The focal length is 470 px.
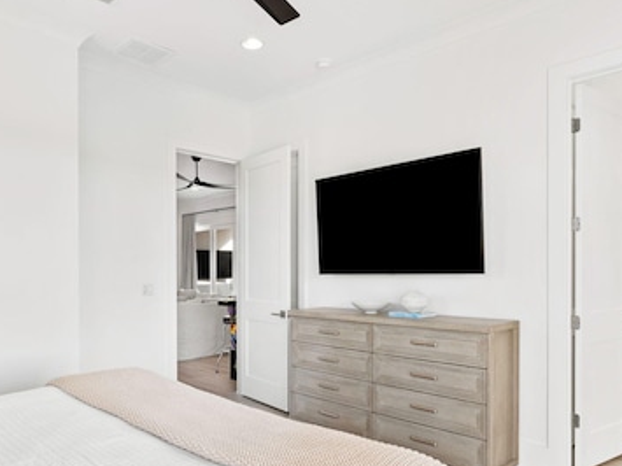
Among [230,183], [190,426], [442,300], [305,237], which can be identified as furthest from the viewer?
[230,183]

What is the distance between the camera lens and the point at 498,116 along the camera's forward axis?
10.0 ft

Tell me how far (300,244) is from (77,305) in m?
1.86

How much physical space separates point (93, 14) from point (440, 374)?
2954 millimetres

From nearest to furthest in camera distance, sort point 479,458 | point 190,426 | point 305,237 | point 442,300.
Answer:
point 190,426 → point 479,458 → point 442,300 → point 305,237

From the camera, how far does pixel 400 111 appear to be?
3.54m

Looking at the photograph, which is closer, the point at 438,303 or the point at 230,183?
the point at 438,303

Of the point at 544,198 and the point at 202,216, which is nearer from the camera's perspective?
the point at 544,198

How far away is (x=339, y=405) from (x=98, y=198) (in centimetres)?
227

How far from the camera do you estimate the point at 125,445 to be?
1385 mm

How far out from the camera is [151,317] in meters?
3.62

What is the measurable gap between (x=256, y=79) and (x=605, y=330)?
309cm

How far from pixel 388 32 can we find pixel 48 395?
9.58 feet

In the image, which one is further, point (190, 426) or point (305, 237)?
point (305, 237)

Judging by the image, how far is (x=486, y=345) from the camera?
2540mm

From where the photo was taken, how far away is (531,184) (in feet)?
9.46

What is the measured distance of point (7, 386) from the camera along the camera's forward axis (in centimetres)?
256

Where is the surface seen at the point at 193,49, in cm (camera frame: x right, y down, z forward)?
(-84, -127, 341)

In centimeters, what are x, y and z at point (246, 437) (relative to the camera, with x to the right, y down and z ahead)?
(-20, 64, 140)

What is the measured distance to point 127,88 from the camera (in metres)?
3.66

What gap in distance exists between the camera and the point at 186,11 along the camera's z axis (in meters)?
2.92

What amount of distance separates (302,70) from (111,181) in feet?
5.59

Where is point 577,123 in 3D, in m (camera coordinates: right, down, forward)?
(1.49, -0.60, 2.84)
